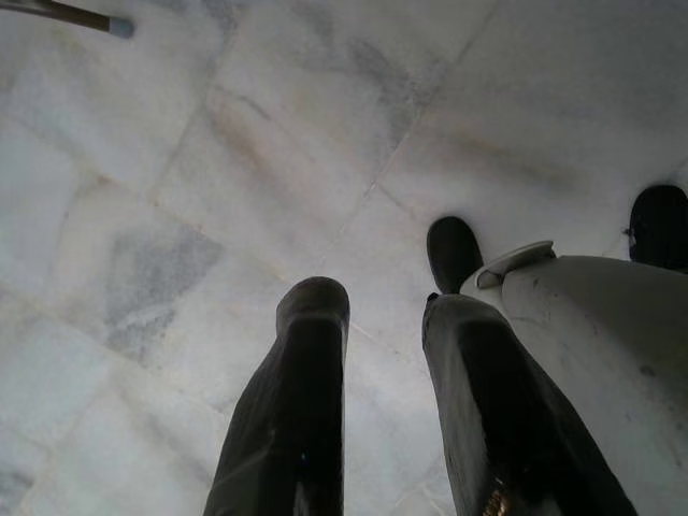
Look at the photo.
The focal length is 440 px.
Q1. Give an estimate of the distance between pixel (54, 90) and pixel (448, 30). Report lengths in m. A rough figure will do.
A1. That's roughly 0.60 metres.

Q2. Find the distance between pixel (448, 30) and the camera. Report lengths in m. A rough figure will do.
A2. Approximately 0.59 metres.

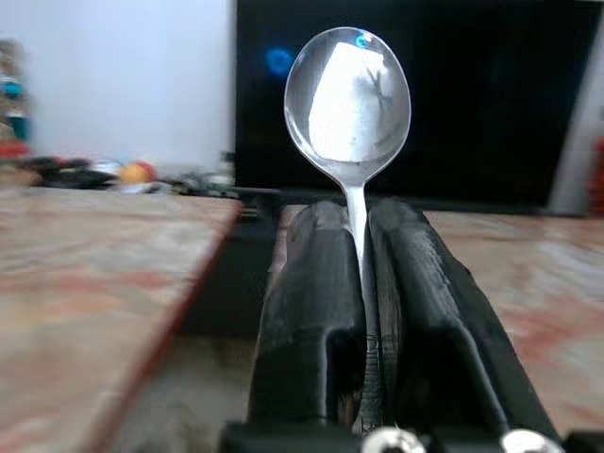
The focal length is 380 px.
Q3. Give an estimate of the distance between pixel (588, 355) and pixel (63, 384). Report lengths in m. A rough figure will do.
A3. That's roughly 0.48 metres.

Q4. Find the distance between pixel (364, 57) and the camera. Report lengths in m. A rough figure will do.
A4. Approximately 0.12 metres.

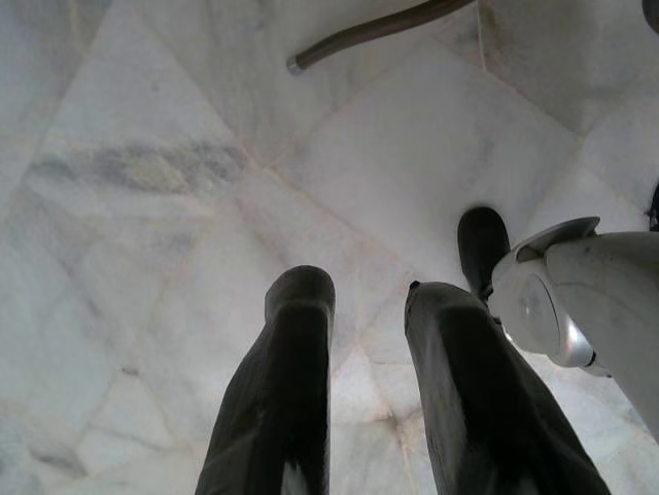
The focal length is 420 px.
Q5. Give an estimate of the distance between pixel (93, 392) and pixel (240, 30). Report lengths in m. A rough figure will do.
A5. That's roughly 0.68 metres.

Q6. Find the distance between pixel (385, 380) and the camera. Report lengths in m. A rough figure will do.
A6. Approximately 0.69 metres.

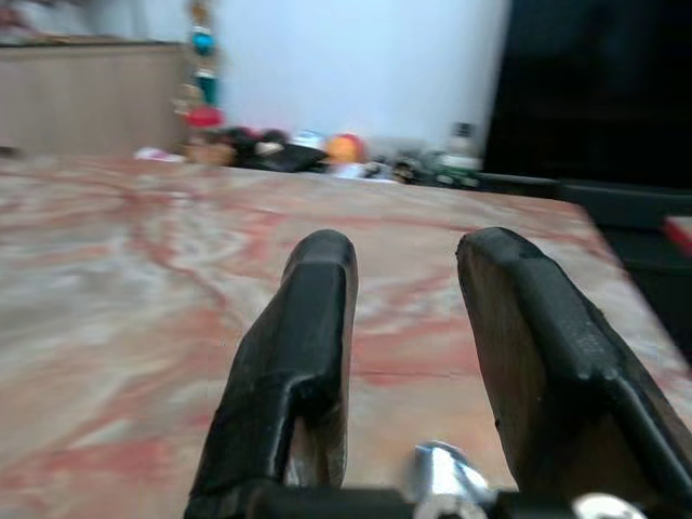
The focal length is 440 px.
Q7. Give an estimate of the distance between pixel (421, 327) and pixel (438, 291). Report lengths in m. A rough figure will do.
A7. That's roughly 0.06 metres.

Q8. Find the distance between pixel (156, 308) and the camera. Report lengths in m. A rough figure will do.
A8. Approximately 0.36 metres.

